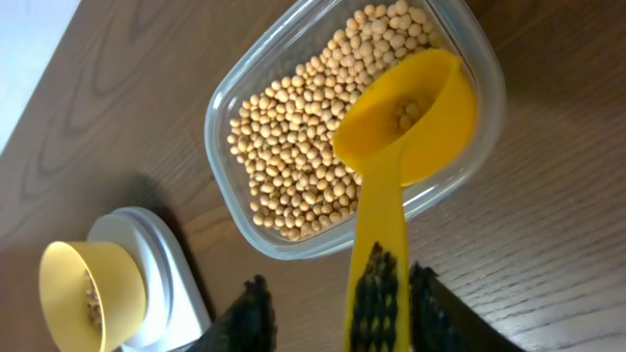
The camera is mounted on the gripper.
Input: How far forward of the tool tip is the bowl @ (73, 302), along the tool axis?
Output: 19.2 cm
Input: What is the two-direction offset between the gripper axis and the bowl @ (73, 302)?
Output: left by 26.9 cm; down by 18.5 cm
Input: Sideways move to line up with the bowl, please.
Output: left by 26.9 cm
